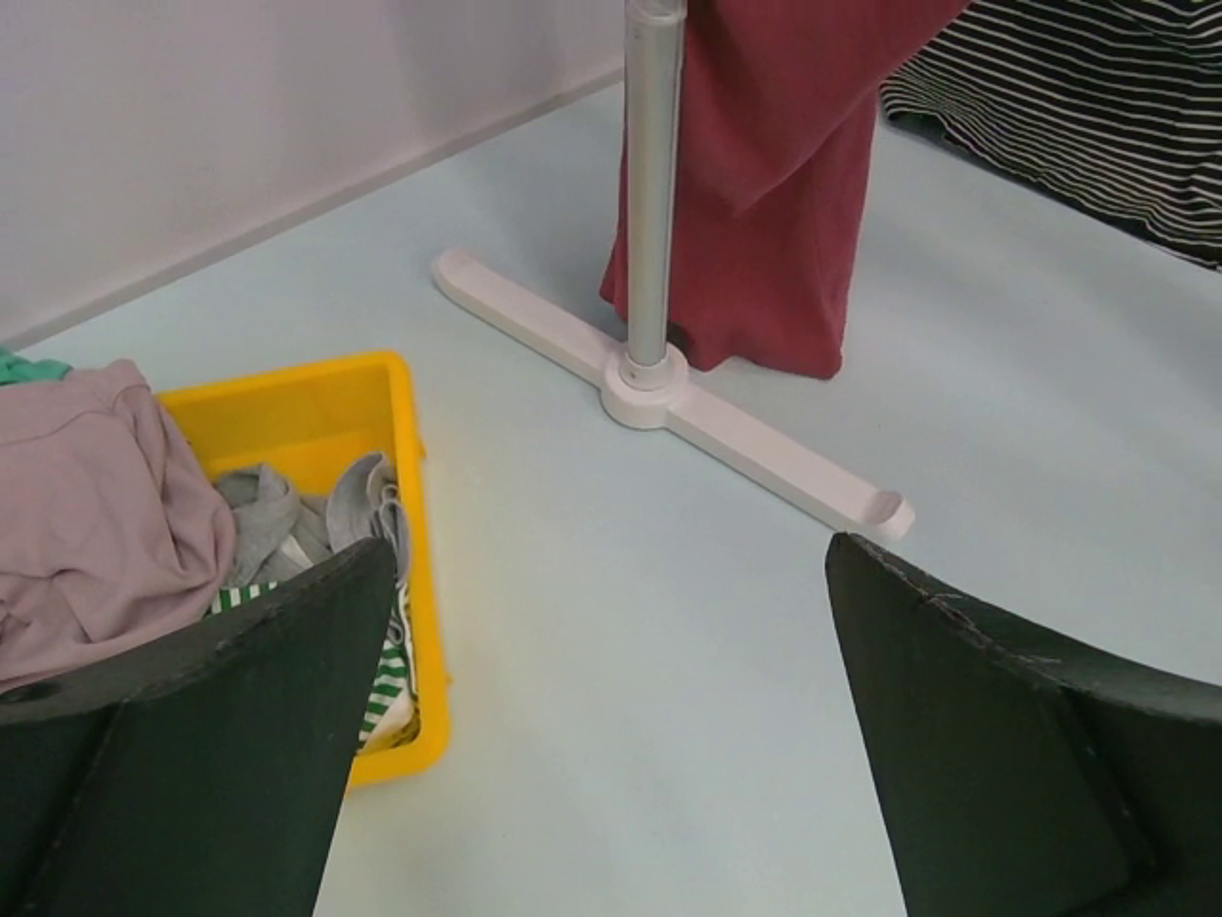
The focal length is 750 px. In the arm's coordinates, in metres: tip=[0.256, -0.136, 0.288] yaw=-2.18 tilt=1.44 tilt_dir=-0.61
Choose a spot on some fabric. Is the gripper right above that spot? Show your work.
Fabric: at (783, 75)
Where the gripper would land: (634, 782)
Error right in the picture ~ 0.071 m
Error up in the picture ~ 0.239 m
Picture right, in the arm's axes = (cos(yaw), sin(yaw)) = (cos(-2.18), sin(-2.18)) = (-0.572, -0.820)
Picture up, in the arm's axes = (-sin(yaw), cos(yaw)) = (0.820, -0.572)
Move = error right * picture right + error up * picture up = 0.071 * (-0.572, -0.820) + 0.239 * (0.820, -0.572) = (0.155, -0.195) m
Target = tip + move = (0.256, -0.136) + (0.155, -0.195) = (0.411, -0.331) m
Length of the move = sqrt(0.155**2 + (-0.195)**2) = 0.249 m
Lined up (within 0.02 m)? 0.249 >= 0.02, so no
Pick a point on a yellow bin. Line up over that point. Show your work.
Yellow bin: at (312, 419)
Where the gripper would land: (634, 782)
Error right in the picture ~ -0.202 m
Error up in the picture ~ 0.213 m
Picture right, in the arm's axes = (cos(yaw), sin(yaw)) = (cos(-2.18), sin(-2.18)) = (-0.572, -0.820)
Picture up, in the arm's axes = (-sin(yaw), cos(yaw)) = (0.820, -0.572)
Move = error right * picture right + error up * picture up = -0.202 * (-0.572, -0.820) + 0.213 * (0.820, -0.572) = (0.290, 0.044) m
Target = tip + move = (0.256, -0.136) + (0.290, 0.044) = (0.546, -0.092) m
Length of the move = sqrt(0.290**2 + 0.044**2) = 0.293 m
Lined up before moving (within 0.02 m)? 0.293 >= 0.02, so no
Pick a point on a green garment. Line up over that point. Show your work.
Green garment: at (14, 367)
Where the gripper would land: (634, 782)
Error right in the picture ~ -0.346 m
Error up in the picture ~ 0.205 m
Picture right, in the arm's axes = (cos(yaw), sin(yaw)) = (cos(-2.18), sin(-2.18)) = (-0.572, -0.820)
Picture up, in the arm's axes = (-sin(yaw), cos(yaw)) = (0.820, -0.572)
Move = error right * picture right + error up * picture up = -0.346 * (-0.572, -0.820) + 0.205 * (0.820, -0.572) = (0.366, 0.166) m
Target = tip + move = (0.256, -0.136) + (0.366, 0.166) = (0.622, 0.030) m
Length of the move = sqrt(0.366**2 + 0.166**2) = 0.402 m
Lined up before moving (within 0.02 m)? 0.402 >= 0.02, so no
